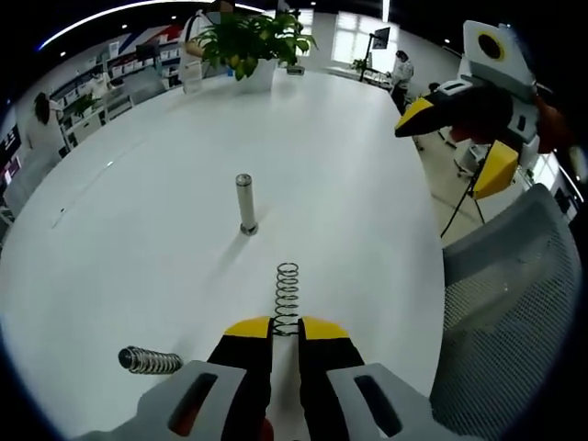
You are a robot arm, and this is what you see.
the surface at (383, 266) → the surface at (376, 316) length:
0.049 m
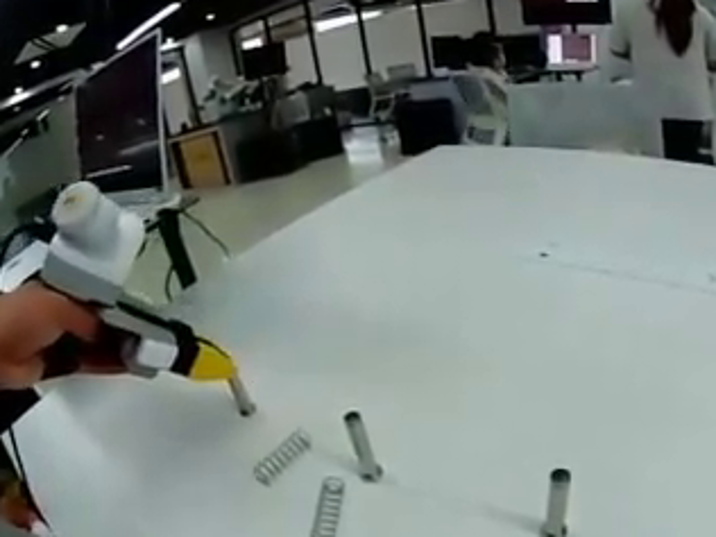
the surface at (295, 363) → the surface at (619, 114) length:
1.211 m
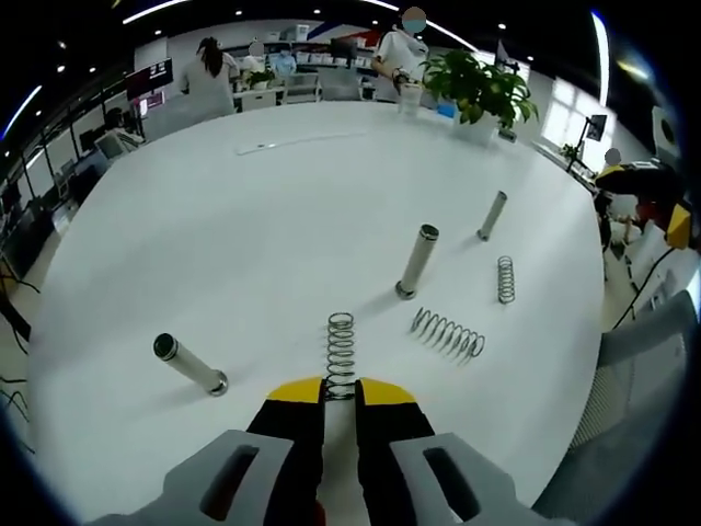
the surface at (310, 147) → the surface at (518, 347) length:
0.418 m
